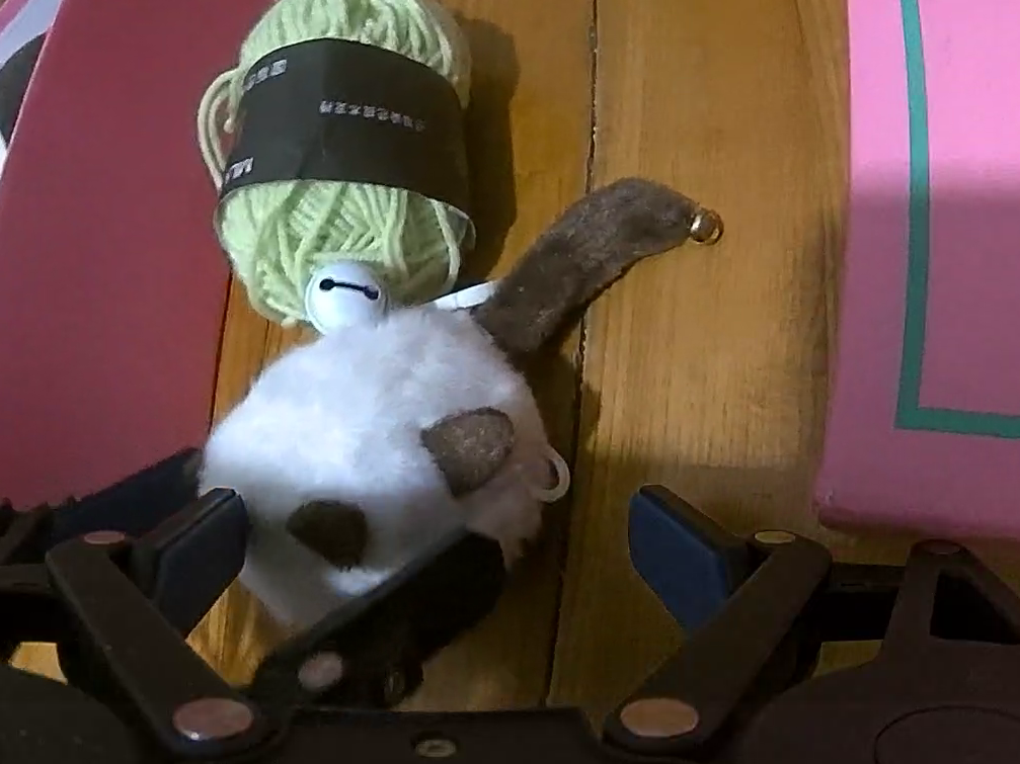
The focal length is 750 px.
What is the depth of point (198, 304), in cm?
30.5
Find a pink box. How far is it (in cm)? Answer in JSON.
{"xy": [70, 372], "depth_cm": 25.3}
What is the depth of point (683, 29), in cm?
21.2
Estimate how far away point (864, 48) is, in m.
0.122
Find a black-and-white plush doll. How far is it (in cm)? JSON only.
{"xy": [396, 431], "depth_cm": 15.6}
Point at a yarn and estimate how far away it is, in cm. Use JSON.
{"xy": [279, 231], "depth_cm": 19.4}
